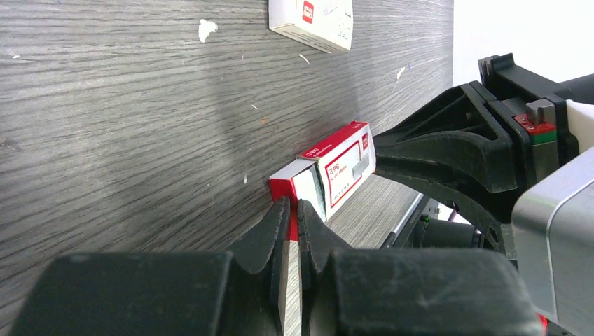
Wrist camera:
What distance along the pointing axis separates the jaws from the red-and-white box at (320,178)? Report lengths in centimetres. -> 1.6
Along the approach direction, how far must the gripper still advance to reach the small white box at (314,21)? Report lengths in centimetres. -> 6.3
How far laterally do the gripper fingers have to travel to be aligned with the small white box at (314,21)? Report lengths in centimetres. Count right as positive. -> +1.1
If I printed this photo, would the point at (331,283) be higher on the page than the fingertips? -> no
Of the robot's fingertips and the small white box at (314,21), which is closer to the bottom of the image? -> the robot's fingertips
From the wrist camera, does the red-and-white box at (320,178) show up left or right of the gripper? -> right
